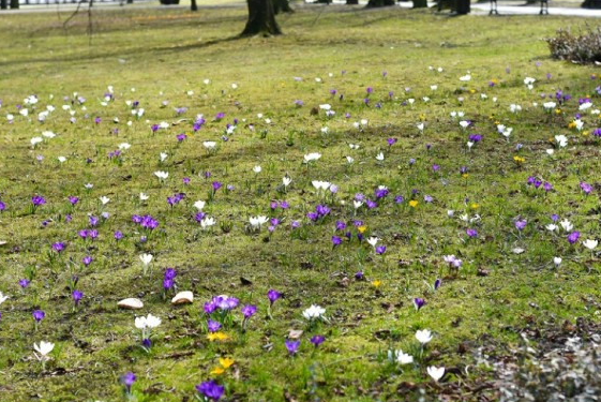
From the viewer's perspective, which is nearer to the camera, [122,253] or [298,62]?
[122,253]

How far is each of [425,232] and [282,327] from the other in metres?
1.55

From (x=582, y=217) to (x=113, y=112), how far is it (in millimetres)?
6430

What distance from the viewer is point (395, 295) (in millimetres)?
4414

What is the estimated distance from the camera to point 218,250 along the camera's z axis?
5197 mm

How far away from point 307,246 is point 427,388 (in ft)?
6.11

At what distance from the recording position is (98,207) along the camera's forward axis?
6.25 metres

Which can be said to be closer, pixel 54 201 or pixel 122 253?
pixel 122 253

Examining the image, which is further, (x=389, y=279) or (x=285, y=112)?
(x=285, y=112)

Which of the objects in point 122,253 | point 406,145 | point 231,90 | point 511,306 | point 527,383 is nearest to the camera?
point 527,383

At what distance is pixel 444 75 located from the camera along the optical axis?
12032 millimetres

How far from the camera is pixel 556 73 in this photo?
11.5 metres

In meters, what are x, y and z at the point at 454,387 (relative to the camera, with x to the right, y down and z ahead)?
(0.61, 0.73, 3.42)

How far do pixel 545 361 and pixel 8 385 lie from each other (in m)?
2.18

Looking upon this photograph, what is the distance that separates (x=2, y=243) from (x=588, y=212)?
3691 mm

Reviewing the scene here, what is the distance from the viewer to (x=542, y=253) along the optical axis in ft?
15.9

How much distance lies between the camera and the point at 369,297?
14.4 feet

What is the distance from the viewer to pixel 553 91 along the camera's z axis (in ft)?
32.8

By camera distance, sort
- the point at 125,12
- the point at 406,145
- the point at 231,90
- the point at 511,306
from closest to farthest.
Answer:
the point at 511,306, the point at 406,145, the point at 231,90, the point at 125,12

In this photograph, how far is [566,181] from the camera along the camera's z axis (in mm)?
6255

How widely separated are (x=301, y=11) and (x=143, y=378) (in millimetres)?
30381

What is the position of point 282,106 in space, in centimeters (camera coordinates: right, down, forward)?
(-21, -110, 1014)

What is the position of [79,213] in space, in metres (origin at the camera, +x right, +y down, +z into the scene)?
(-1.54, 0.09, 6.14)
